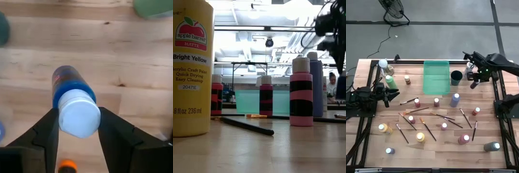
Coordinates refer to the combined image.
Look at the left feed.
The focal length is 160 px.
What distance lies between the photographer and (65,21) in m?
0.209

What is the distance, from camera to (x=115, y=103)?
9.86 inches

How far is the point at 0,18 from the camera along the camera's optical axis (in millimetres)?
174

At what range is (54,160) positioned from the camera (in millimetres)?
82

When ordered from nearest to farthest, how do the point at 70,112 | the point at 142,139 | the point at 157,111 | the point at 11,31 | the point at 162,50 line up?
the point at 142,139, the point at 70,112, the point at 11,31, the point at 162,50, the point at 157,111

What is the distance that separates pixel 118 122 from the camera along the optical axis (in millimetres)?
82

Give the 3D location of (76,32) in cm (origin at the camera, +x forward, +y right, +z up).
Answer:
(21.5, -1.5, 7.5)

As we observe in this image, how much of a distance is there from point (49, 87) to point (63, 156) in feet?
0.431

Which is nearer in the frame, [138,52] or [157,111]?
[138,52]

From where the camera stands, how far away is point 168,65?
0.236 meters

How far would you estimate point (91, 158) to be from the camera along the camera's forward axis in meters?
0.281

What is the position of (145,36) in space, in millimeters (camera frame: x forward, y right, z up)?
(222, 79, 68)

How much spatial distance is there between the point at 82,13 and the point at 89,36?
0.031 metres

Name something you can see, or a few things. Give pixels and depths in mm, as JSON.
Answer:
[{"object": "blue bottle", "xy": [69, 91], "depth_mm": 106}]

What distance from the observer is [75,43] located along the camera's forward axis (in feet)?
0.718

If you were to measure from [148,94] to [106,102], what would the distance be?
0.206ft

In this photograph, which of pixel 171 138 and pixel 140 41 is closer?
pixel 140 41

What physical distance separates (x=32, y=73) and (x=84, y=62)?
0.259ft
